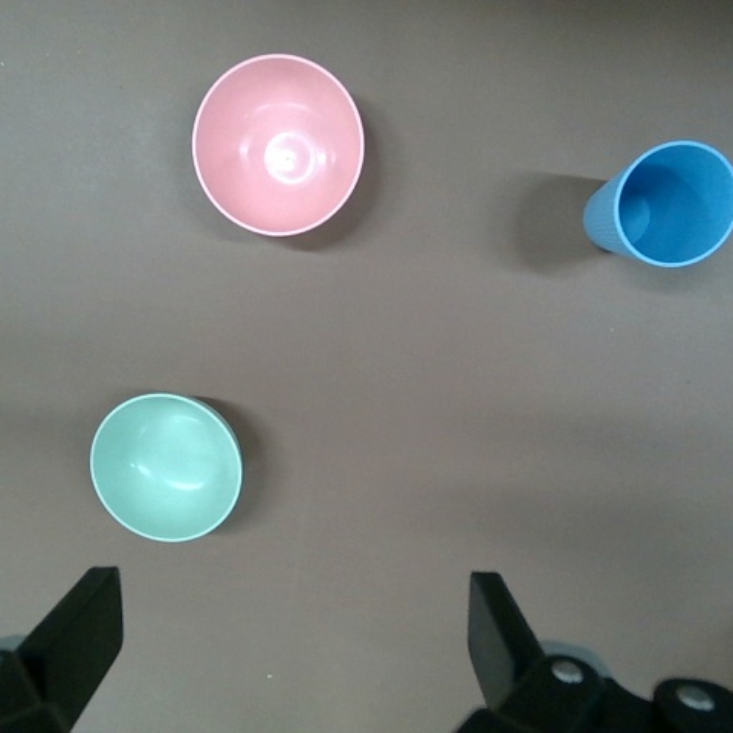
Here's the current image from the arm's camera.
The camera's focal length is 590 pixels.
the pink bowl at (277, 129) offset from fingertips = Left: 38 millimeters, up: 221 millimeters, forward: 359 millimeters.
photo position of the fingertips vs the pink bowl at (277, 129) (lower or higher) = Lower.
